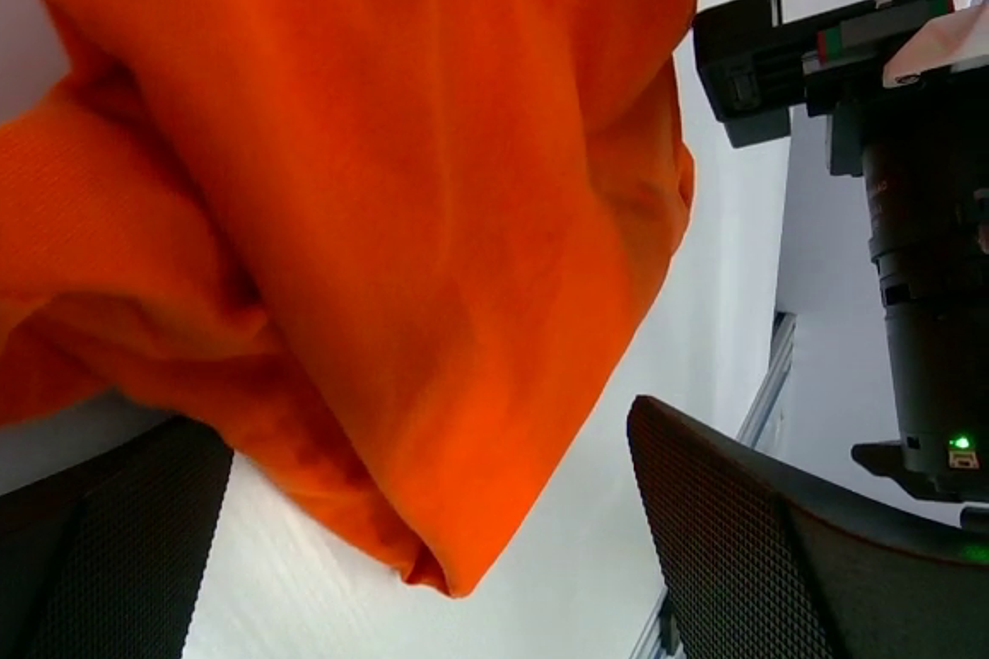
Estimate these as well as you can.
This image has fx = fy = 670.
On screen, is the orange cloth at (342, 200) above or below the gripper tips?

Above.

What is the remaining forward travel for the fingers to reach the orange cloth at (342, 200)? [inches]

0.5 in.

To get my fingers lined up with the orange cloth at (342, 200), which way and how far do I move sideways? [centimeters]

Left by 1.5 cm.

